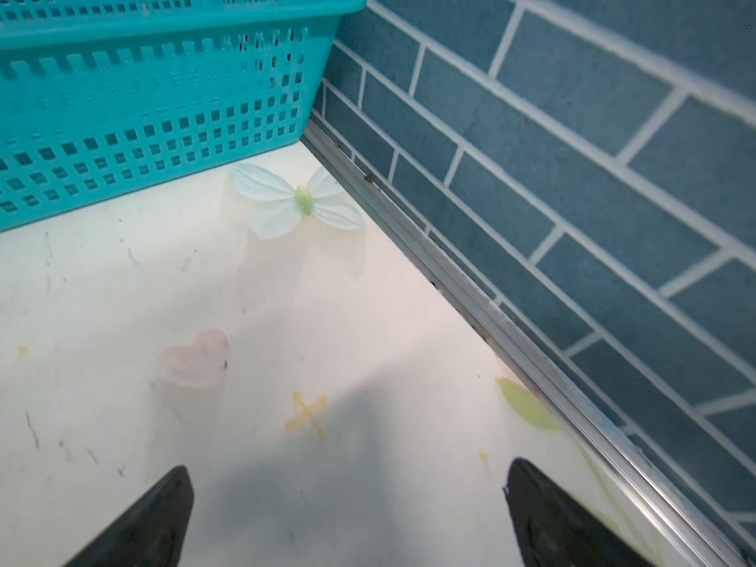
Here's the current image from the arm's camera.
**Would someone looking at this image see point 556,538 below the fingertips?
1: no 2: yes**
2

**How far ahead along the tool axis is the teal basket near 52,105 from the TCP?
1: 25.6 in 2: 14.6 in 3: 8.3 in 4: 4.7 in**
4

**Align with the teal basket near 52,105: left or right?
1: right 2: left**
2

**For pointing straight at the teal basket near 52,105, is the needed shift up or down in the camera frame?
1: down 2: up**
2

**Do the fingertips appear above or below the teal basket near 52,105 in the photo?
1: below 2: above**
1

